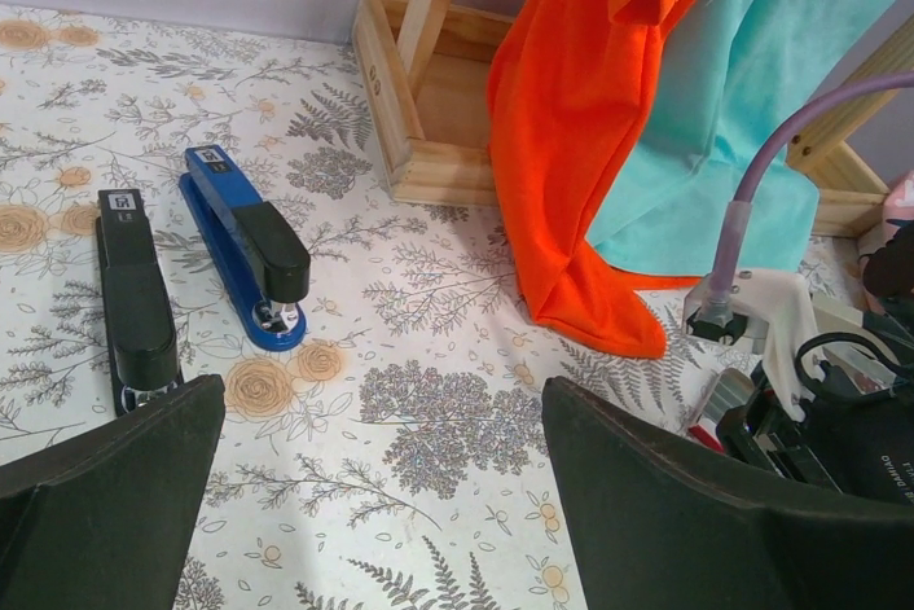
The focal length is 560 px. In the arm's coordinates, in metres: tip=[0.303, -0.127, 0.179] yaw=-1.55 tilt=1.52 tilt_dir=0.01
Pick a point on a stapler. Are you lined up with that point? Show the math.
Stapler: pixel (254, 245)
Where the gripper would land, going straight down: (297, 550)
Gap right in the image ~ -0.047 m
Gap up in the image ~ 0.138 m
Image right, in the arm's axes = (cos(yaw), sin(yaw)) = (cos(-1.55), sin(-1.55)) = (0.021, -1.000)
Image up, in the arm's axes = (-sin(yaw), cos(yaw)) = (1.000, 0.021)
Move = gap right * image right + gap up * image up = -0.047 * (0.021, -1.000) + 0.138 * (1.000, 0.021) = (0.137, 0.050) m
New position = tip + move = (0.303, -0.127) + (0.137, 0.050) = (0.440, -0.077) m
Distance to move = sqrt(0.137**2 + 0.050**2) = 0.146 m
Lined up (within 0.02 m)? 0.146 >= 0.02, so no
